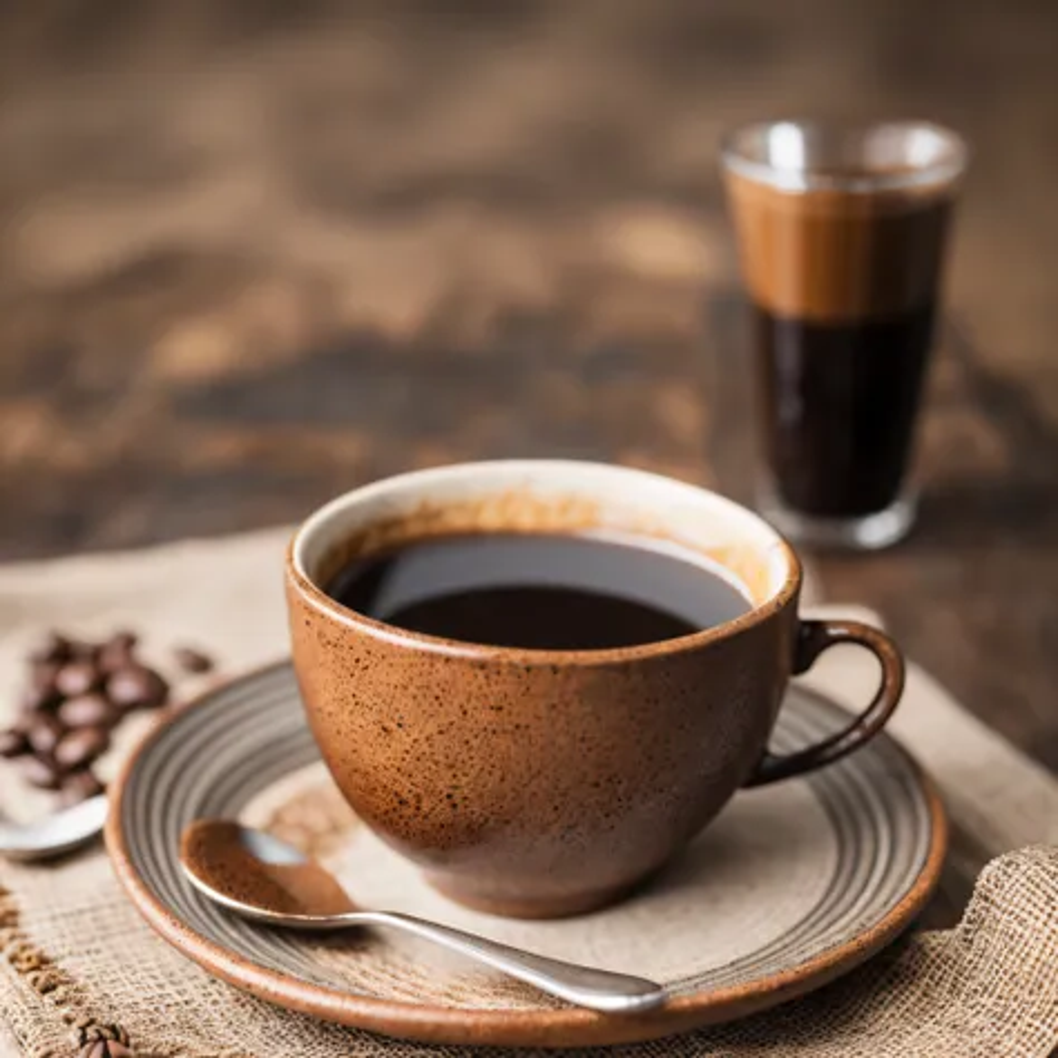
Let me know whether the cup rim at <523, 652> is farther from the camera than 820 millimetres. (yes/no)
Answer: no
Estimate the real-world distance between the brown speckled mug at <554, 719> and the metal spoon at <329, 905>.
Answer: 60 millimetres
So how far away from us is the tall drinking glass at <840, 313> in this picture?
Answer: 725 millimetres
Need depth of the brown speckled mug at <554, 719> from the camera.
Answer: 469 millimetres
